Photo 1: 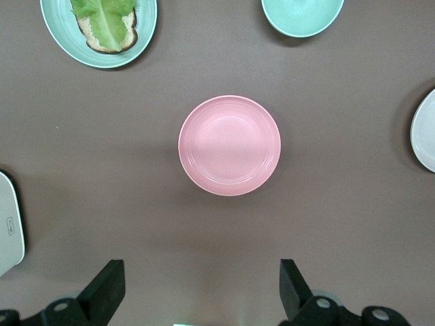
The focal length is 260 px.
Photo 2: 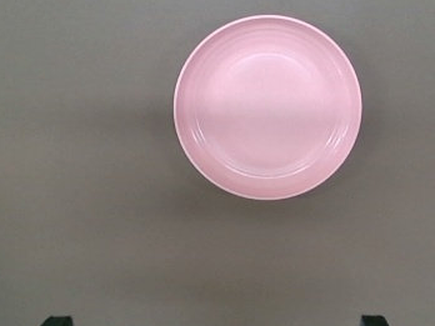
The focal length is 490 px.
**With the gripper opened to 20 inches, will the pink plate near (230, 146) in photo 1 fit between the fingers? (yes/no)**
Yes

